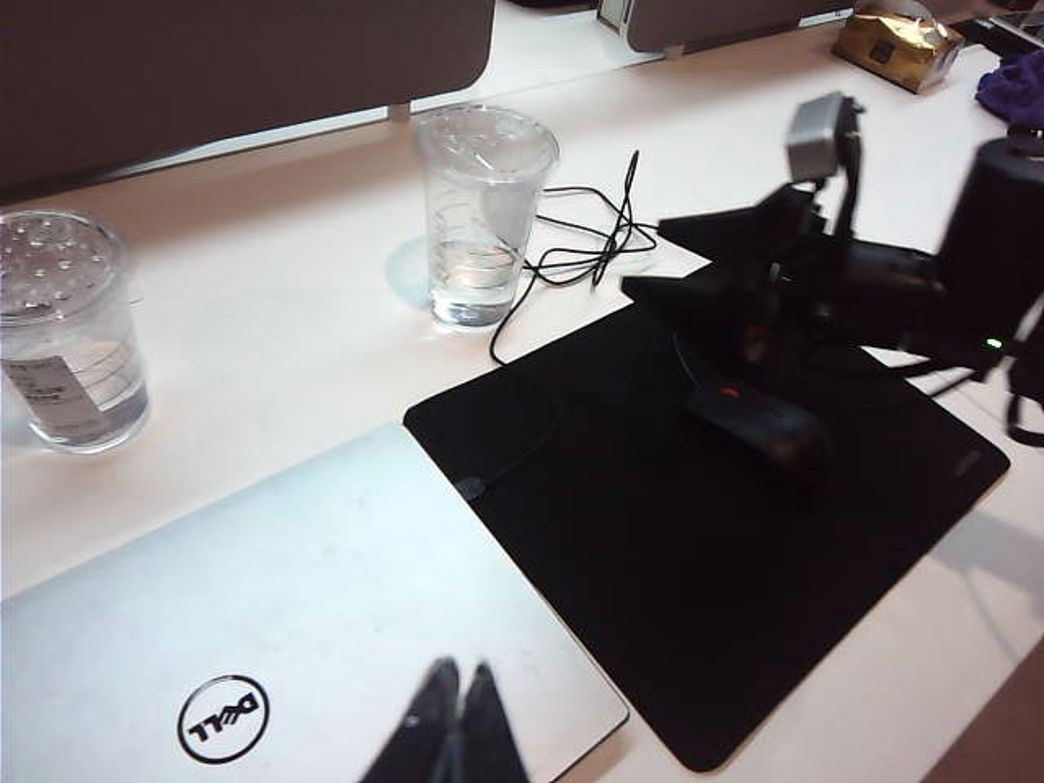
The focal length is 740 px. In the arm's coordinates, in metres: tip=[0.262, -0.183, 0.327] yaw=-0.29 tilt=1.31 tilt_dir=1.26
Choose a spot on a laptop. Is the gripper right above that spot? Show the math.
Laptop: at (279, 620)
Where the gripper would land: below the image
Offset right in the image: about -0.100 m
Offset up in the image: about 0.152 m
Image right, in the arm's axes = (cos(yaw), sin(yaw)) = (cos(-0.29), sin(-0.29)) = (0.958, -0.286)
Image up, in the arm's axes = (-sin(yaw), cos(yaw)) = (0.286, 0.958)
Move = offset right * image right + offset up * image up = -0.100 * (0.958, -0.286) + 0.152 * (0.286, 0.958) = (-0.052, 0.174) m
Target = tip + move = (0.262, -0.183) + (-0.052, 0.174) = (0.210, -0.009) m
Distance to move = sqrt((-0.052)^2 + 0.174^2) = 0.182 m
Lined up (within 0.02 m)? 0.182 >= 0.02, so no
